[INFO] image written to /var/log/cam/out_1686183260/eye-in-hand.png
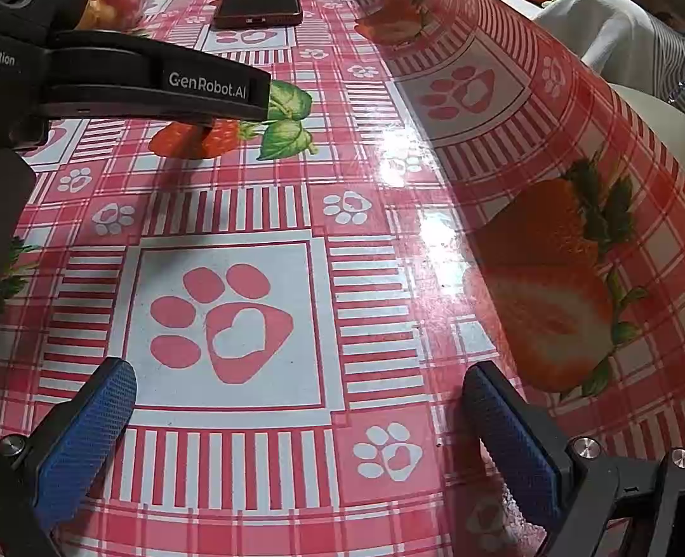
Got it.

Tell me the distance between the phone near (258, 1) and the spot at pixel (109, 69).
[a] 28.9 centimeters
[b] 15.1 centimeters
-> a
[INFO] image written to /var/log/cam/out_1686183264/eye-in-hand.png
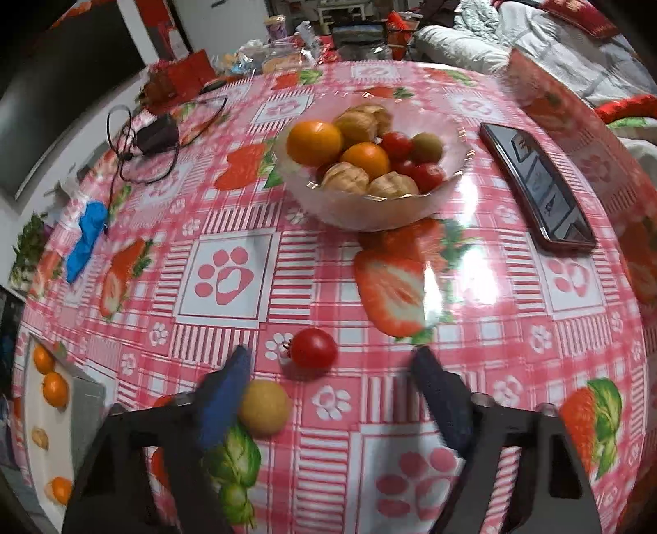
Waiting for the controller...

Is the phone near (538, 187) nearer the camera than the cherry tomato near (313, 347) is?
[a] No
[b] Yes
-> a
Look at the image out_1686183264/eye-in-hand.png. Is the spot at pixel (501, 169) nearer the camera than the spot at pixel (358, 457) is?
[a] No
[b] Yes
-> a
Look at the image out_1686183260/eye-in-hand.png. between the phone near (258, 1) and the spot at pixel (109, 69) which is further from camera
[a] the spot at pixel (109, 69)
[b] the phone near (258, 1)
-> b
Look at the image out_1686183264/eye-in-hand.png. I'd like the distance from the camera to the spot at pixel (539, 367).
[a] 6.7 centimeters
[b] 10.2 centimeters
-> b
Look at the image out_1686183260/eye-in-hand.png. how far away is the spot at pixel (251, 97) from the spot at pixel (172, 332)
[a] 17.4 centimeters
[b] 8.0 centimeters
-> b
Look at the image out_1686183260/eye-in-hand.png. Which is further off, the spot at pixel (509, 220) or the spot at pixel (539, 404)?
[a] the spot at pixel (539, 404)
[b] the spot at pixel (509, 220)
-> b
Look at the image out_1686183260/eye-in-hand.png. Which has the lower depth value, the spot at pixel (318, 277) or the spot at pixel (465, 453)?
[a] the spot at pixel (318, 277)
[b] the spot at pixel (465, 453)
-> b
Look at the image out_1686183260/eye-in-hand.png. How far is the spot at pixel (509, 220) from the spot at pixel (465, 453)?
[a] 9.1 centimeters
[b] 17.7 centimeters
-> a
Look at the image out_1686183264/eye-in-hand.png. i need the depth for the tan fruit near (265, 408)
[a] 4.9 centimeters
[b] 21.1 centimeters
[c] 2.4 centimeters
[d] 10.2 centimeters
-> d
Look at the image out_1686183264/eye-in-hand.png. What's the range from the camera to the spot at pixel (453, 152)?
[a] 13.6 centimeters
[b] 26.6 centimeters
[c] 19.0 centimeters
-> a
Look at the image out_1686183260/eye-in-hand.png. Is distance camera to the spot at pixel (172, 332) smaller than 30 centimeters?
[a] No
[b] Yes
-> b
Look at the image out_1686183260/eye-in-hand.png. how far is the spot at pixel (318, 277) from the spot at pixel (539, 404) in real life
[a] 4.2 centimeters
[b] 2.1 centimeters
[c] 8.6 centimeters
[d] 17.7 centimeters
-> c
